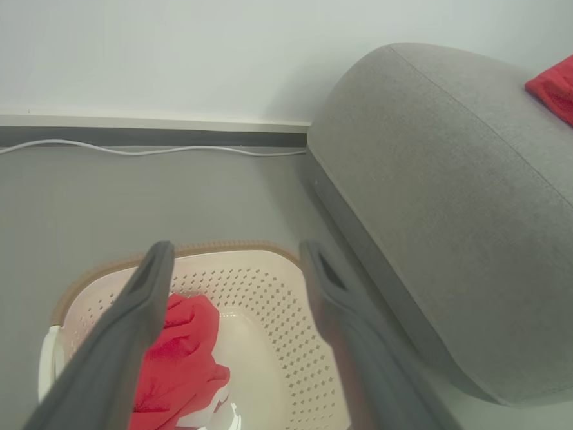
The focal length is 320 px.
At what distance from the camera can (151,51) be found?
514 mm

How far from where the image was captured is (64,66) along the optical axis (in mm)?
465

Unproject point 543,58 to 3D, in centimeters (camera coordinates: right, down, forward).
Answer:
(76.3, -46.6, 101.0)

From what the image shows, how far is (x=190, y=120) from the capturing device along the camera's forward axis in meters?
0.65

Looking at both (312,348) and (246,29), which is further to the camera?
(246,29)

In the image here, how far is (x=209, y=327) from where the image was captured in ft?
1.27

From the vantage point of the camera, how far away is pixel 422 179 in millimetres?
466

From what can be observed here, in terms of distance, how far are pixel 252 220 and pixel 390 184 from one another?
0.852 ft

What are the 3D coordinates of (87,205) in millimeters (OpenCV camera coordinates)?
(-340, -16, 499)

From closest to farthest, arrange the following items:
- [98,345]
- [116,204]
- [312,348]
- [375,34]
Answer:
[98,345], [312,348], [116,204], [375,34]

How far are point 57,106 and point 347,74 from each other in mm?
526

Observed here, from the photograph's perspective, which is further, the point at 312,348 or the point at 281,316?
the point at 281,316

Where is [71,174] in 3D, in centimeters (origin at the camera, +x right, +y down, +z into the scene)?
(-39.0, -7.5, 52.5)

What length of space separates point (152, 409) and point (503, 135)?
0.50 metres

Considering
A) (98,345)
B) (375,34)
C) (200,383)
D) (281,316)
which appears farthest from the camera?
(375,34)

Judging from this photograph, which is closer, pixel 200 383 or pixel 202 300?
pixel 200 383

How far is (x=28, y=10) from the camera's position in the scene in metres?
0.39

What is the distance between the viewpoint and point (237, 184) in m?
0.68

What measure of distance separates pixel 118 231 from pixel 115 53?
296mm

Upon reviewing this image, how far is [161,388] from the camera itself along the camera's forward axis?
29.8 cm

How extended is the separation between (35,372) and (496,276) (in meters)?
0.56

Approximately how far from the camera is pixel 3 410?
0.29 metres

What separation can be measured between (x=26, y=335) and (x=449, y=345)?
560mm
